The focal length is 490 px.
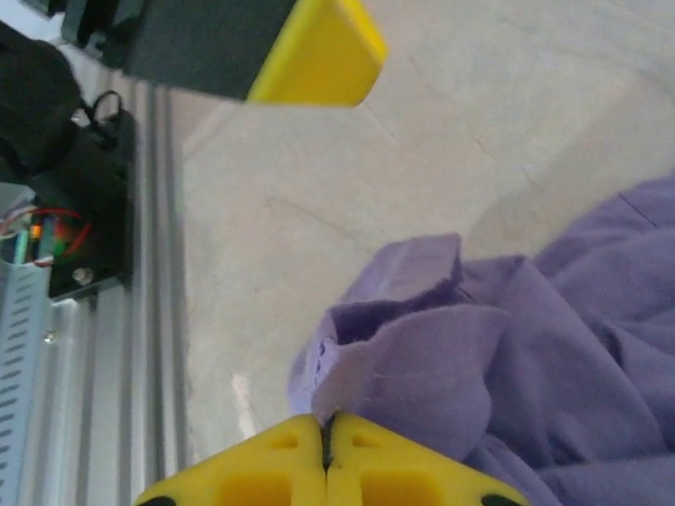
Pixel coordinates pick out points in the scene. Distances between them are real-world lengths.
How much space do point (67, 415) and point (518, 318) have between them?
0.943ft

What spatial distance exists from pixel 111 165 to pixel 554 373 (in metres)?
0.36

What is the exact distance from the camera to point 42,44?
0.32 meters

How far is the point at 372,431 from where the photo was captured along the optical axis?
0.271 feet

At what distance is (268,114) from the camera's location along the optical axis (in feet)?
1.38

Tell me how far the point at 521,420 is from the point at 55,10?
0.23 metres

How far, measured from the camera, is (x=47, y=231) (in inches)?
15.86

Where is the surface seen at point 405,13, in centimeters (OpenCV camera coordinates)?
(6.1, -21.6, 44.5)

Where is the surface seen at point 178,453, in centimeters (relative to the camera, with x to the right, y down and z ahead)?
(-9.4, 11.8, 28.2)

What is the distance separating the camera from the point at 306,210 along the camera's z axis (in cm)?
35.5

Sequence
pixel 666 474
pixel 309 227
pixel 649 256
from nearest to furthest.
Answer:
1. pixel 666 474
2. pixel 649 256
3. pixel 309 227

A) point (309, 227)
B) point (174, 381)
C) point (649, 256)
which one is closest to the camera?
point (649, 256)

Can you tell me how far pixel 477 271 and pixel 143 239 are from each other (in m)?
0.26

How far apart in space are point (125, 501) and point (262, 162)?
254 mm

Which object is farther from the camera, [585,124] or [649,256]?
[585,124]

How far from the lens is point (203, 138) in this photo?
426 mm

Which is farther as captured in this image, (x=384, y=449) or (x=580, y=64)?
(x=580, y=64)

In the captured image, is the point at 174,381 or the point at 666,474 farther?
the point at 174,381

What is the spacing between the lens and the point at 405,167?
0.35 meters

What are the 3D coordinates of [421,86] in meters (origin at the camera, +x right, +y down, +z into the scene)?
(0.066, -0.131, 0.391)

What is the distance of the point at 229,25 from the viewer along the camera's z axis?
0.12m

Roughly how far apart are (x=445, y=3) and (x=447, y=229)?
241mm

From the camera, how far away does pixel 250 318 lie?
0.32 m
